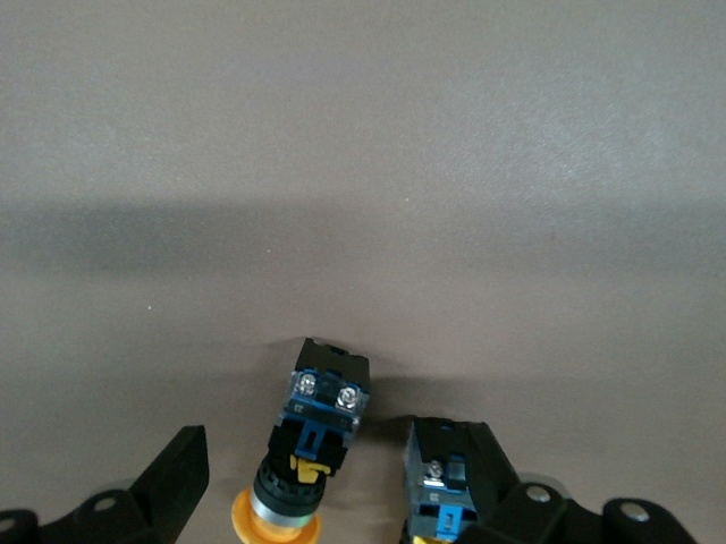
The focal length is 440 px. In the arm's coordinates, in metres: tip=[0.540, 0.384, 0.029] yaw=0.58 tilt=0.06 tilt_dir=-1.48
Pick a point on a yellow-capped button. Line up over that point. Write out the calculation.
Yellow-capped button: pixel (307, 455)
Spot straight below the gripper: (336, 433)
Gap right in the picture ≈ -0.010 m
Gap up in the picture ≈ -0.002 m
Picture right, in the arm's axes = (cos(yaw), sin(yaw)) = (cos(0.58), sin(0.58)) = (0.836, 0.548)
Picture up, in the arm's axes = (-sin(yaw), cos(yaw)) = (-0.548, 0.836)
Move = gap right × picture right + gap up × picture up = -0.010 × (0.836, 0.548) + (-0.002) × (-0.548, 0.836) = (-0.007, -0.007) m
Goal = tip + move = (0.540, 0.384) + (-0.007, -0.007) = (0.533, 0.377) m
Distance to move = √((-0.007)² + (-0.007)²) = 0.010 m
Already lined up (within 0.02 m)? 0.010 < 0.02, so yes
